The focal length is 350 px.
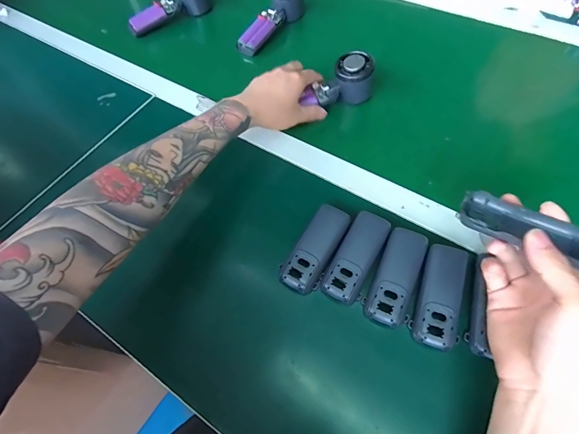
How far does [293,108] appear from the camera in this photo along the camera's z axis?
0.468 m

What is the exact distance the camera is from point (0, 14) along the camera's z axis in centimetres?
73.2

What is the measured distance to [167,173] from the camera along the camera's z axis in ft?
1.122

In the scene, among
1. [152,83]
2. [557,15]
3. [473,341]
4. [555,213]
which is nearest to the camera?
[555,213]

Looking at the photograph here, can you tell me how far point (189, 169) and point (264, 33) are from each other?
0.358 m

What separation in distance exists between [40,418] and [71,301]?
18.45 inches

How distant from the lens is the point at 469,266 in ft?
1.210

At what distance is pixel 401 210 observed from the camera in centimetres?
42.9

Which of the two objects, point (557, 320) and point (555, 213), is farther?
point (555, 213)

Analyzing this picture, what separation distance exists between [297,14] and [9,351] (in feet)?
2.128

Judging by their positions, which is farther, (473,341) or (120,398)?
(120,398)

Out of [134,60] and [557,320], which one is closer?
[557,320]

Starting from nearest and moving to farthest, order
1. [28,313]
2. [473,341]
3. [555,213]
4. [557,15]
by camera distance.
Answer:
[28,313], [555,213], [473,341], [557,15]

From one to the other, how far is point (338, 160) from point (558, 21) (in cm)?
46.3

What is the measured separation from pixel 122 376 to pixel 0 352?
62.8 cm

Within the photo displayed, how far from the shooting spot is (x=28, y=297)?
24.0cm

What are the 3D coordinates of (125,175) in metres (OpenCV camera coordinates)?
(-0.149, -0.038, 0.315)

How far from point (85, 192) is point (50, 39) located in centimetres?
77.9

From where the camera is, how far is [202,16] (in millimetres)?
677

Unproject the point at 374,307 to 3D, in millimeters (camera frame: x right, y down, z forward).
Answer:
(88, 93, 360)

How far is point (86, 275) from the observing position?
288 millimetres

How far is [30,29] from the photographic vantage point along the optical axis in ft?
2.567

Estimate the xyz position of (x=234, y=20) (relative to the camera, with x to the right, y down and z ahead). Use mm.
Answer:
(-112, -400, 707)
